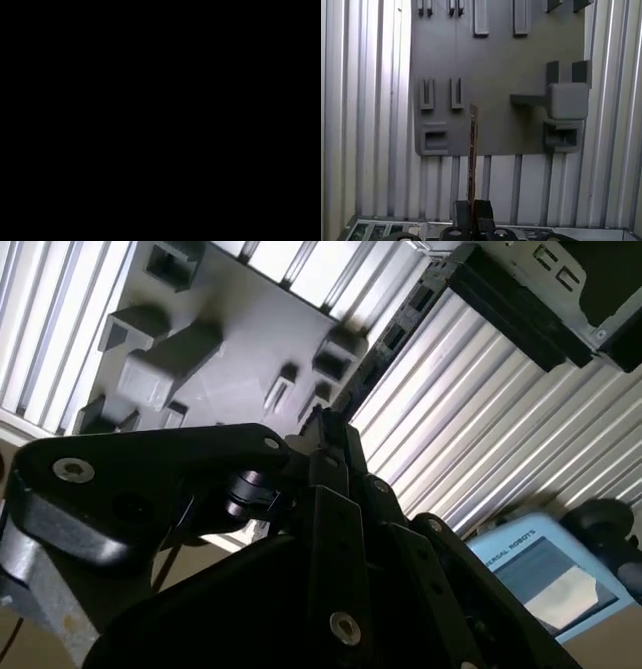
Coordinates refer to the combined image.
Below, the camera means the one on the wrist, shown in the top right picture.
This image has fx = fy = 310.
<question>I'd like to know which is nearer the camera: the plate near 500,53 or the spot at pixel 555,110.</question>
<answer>the spot at pixel 555,110</answer>
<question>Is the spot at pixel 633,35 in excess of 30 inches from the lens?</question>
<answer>no</answer>
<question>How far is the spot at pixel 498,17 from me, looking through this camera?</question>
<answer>37.0 centimeters</answer>
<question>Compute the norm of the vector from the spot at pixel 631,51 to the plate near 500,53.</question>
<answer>16.6 centimeters</answer>
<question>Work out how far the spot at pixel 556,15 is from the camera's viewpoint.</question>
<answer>38.2 centimeters</answer>
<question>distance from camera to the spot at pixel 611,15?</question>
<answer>40.1 centimeters</answer>
